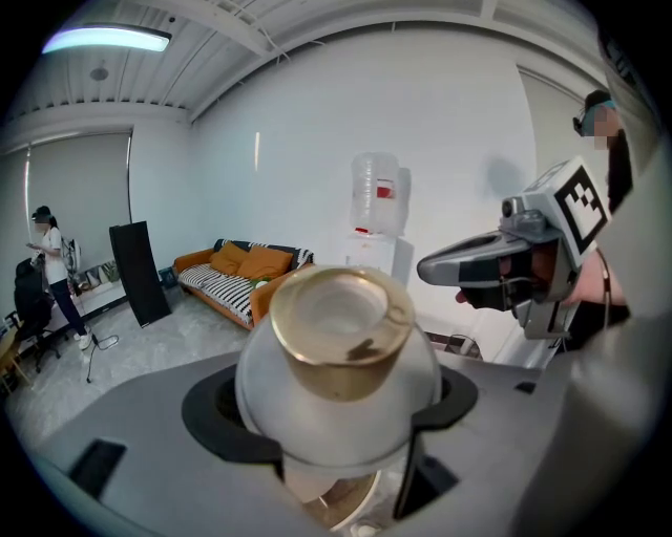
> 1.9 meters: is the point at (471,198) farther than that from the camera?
No
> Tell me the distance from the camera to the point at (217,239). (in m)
2.04
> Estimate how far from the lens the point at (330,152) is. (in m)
1.08
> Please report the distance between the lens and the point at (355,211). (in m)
0.91
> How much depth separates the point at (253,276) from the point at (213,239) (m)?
0.76
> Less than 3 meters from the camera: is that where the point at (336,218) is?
Yes
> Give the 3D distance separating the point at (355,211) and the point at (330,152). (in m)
0.62
